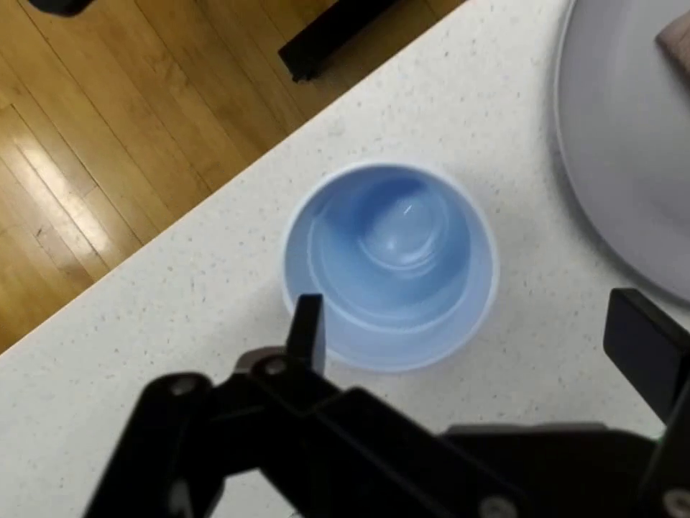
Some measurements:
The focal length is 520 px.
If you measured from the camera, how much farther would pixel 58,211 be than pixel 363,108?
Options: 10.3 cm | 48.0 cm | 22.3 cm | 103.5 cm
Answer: 103.5 cm
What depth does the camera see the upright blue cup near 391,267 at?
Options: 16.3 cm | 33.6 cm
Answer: 33.6 cm
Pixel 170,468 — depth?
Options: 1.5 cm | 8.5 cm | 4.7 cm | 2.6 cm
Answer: 8.5 cm
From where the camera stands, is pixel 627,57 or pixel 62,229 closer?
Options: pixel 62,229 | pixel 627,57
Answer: pixel 627,57
